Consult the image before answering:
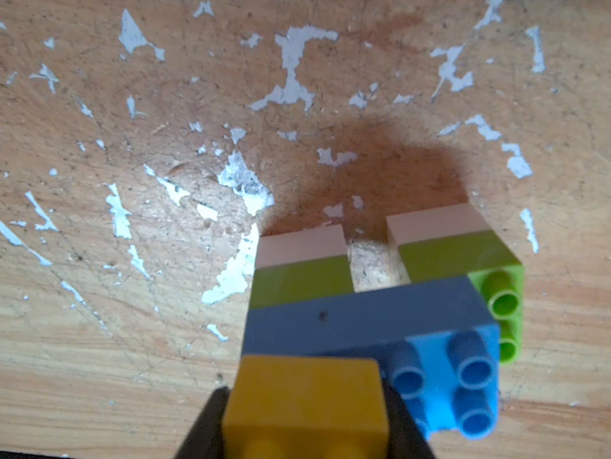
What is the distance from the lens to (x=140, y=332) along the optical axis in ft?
0.558

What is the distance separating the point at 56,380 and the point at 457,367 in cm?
16.9

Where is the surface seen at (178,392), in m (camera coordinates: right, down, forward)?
(-0.056, 0.067, 0.185)

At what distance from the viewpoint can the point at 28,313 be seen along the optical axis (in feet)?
0.539

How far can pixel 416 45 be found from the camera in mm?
122

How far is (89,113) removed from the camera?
129 millimetres

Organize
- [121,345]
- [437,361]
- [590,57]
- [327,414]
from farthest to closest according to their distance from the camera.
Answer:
1. [121,345]
2. [590,57]
3. [437,361]
4. [327,414]

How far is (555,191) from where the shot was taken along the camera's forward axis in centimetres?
14.6

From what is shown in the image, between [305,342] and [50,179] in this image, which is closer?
[305,342]

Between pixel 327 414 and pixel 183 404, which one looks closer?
pixel 327 414

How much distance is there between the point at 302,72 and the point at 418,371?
0.287 ft

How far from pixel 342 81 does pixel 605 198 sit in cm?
10.7

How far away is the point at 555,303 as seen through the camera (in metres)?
0.169

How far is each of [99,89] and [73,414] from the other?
0.142m

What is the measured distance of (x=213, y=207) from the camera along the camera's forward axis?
5.73 inches

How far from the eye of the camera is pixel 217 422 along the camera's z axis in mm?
85

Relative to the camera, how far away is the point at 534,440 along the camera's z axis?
205 millimetres

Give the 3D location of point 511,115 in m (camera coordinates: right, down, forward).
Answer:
(0.070, -0.037, 0.133)

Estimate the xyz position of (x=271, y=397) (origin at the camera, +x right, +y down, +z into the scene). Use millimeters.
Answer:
(-7, 30, 82)

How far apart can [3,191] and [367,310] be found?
13.2cm

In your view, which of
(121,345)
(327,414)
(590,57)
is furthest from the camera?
(121,345)

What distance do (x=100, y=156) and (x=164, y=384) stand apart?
0.100m

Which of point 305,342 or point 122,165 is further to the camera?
point 122,165
